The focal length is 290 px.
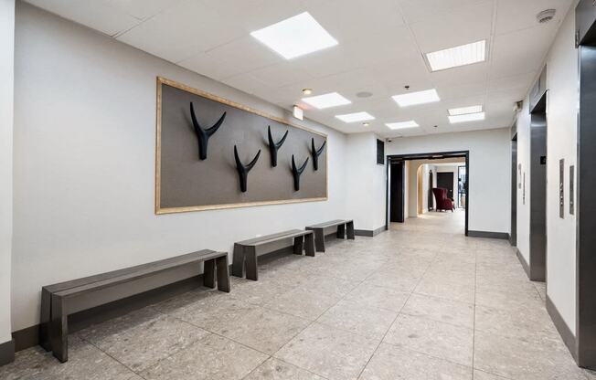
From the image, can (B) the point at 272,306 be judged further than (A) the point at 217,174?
No

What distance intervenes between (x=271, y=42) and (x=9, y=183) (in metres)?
2.54

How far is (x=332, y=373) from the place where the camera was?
2035 mm

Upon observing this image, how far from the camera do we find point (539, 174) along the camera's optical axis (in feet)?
13.3

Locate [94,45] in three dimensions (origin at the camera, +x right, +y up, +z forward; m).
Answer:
(-1.97, 1.41, 2.83)

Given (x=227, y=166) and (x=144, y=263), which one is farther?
(x=227, y=166)

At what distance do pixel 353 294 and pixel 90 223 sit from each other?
115 inches

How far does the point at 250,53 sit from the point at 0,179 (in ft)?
8.08

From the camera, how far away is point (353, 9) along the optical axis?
2482mm

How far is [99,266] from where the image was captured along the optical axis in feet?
9.36

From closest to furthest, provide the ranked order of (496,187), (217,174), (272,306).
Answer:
(272,306) → (217,174) → (496,187)

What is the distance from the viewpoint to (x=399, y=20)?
104 inches

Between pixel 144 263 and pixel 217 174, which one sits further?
pixel 217 174

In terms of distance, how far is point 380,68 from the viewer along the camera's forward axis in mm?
3666

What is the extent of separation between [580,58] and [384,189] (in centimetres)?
680

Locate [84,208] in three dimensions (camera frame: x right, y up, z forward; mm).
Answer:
(-2006, -176, 2744)

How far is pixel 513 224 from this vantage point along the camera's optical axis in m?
6.46

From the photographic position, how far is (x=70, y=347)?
7.79 feet

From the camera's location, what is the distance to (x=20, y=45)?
2.36 m

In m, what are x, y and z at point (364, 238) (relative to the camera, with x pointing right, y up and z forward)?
(1.68, -1.24, 7.40)

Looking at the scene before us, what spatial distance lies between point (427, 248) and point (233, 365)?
5.30 meters

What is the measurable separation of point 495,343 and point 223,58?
389cm

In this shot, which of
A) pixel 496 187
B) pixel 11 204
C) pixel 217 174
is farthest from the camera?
pixel 496 187
